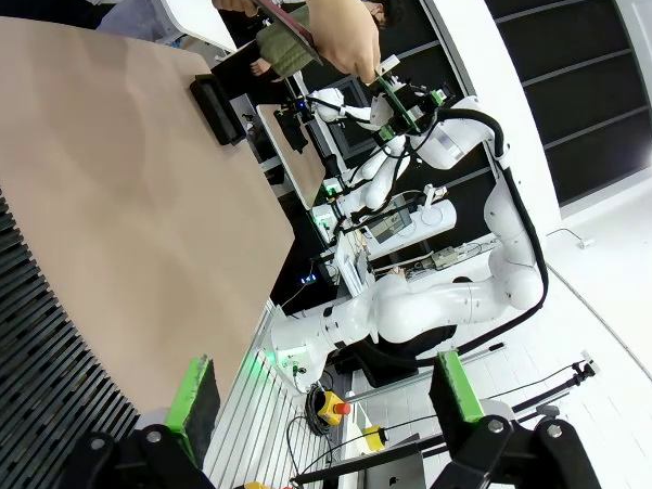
(1) Find the depth of point (472, 157).
1. 0.60 meters
2. 1.20 meters
3. 4.80 meters
4. 2.40 meters
Solution: 3
(2) Is it more than 1 meter from the camera to point (566, 338)?
1. Yes
2. No
Solution: 1
(3) Point (591, 244) and point (595, 463): which one is nearer to the camera?
1. point (591, 244)
2. point (595, 463)
Solution: 2
(4) Estimate how far from the lens point (522, 351) is.
1. 1.32 meters
2. 2.05 meters
3. 3.18 meters
4. 0.85 meters
Solution: 3
(5) Determine whether point (550, 209) is positioned farther from the camera than point (558, 269).
1. No
2. Yes
Solution: 2
(6) What distance separates point (595, 463) from point (550, 209)?
1. 7.06 meters
2. 3.81 meters
3. 13.09 meters
4. 2.05 meters
Solution: 2
